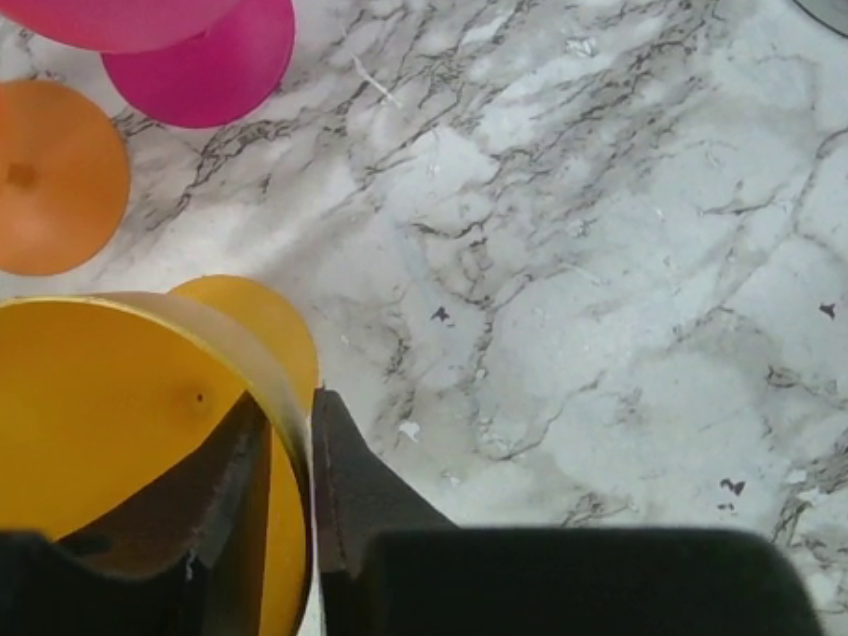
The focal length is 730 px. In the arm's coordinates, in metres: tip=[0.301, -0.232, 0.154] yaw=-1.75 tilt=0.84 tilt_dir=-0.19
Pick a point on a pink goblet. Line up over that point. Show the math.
Pink goblet: at (198, 15)
Spot straight below the gripper: (307, 349)
Error right in the image ≈ -0.022 m
Error up in the image ≈ 0.086 m
Image right, in the arm's axes = (cos(yaw), sin(yaw)) = (cos(-1.75), sin(-1.75)) = (-0.178, -0.984)
Image up, in the arm's axes = (-sin(yaw), cos(yaw)) = (0.984, -0.178)
Move = error right × image right + error up × image up = -0.022 × (-0.178, -0.984) + 0.086 × (0.984, -0.178) = (0.089, 0.006) m
Target = tip + move = (0.301, -0.232) + (0.089, 0.006) = (0.390, -0.226) m
Distance to move = √(0.089² + 0.006²) = 0.089 m
Lined up before moving (within 0.02 m)? 0.089 ≥ 0.02, so no
